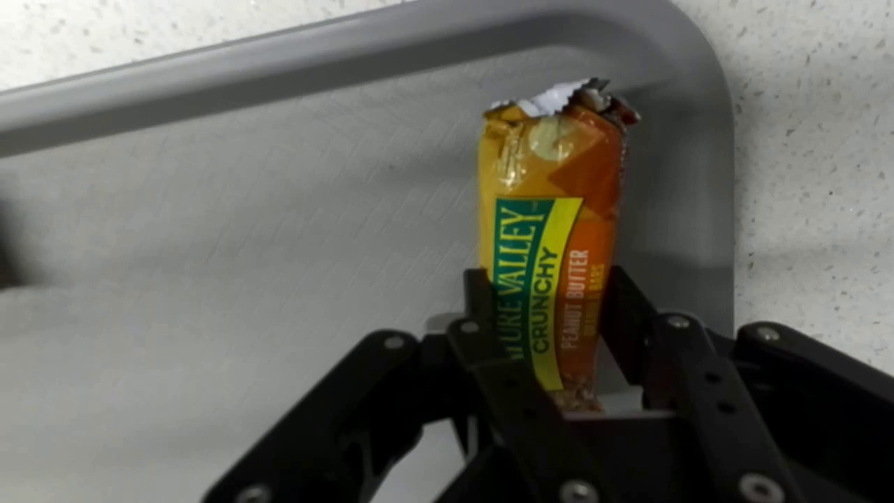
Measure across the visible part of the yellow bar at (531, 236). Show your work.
Real size ≈ 3.9 cm
Edge pixels: (480, 230), (613, 248)
Size in the image = √((613 − 480)² + (248 − 230)²) = 134 px
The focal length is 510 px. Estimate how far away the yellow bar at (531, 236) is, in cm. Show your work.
Depth = focal length × real size / size in the image = 510 × 3.9 / 134 = 14.8 cm
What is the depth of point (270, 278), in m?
0.20
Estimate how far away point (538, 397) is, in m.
0.09
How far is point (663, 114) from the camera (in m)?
0.17
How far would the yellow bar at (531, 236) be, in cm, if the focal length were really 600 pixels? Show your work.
Depth = focal length × real size / size in the image = 600 × 3.9 / 134 = 17.5 cm
